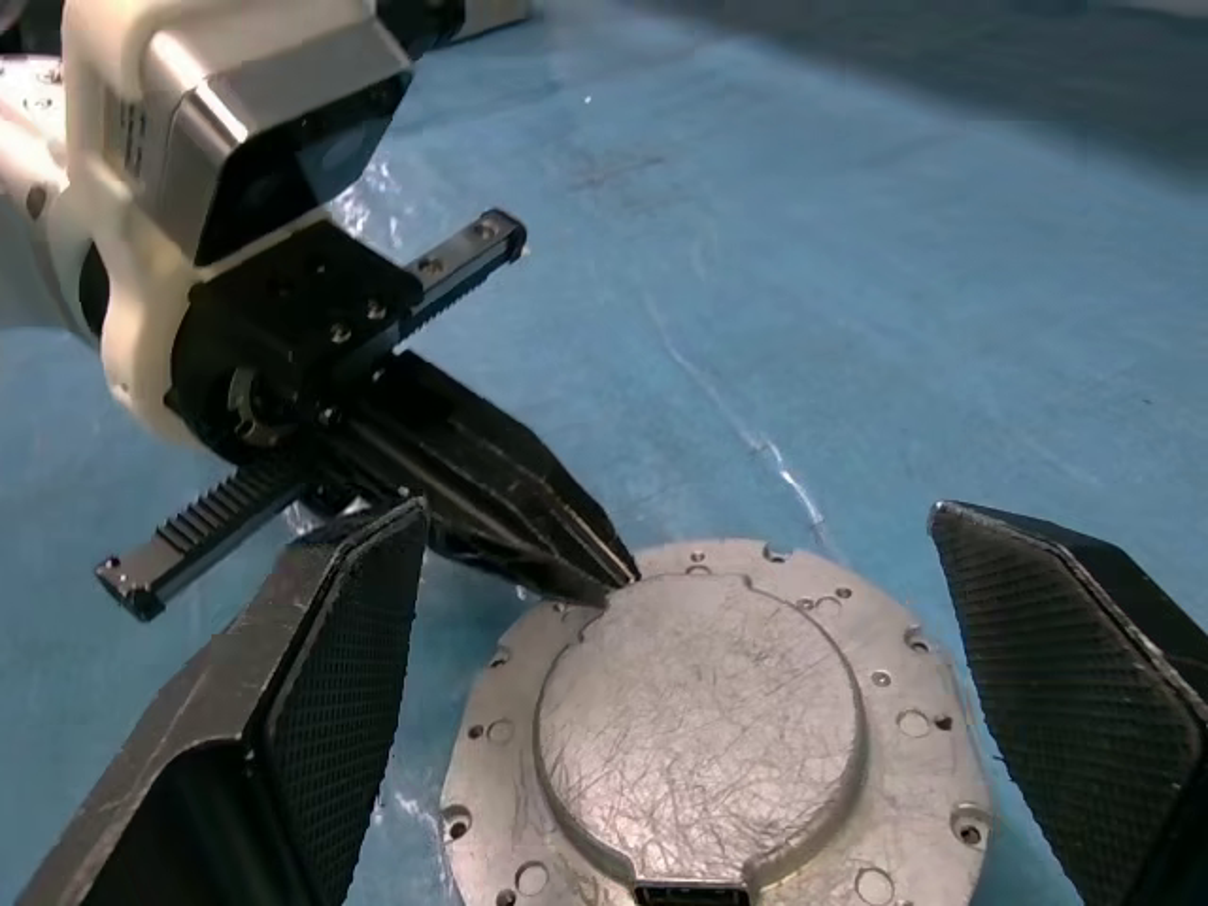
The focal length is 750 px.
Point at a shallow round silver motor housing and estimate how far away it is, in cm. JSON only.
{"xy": [744, 735], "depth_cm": 12.2}
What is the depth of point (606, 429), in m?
0.25
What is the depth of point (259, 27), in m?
0.11
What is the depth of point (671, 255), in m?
0.34
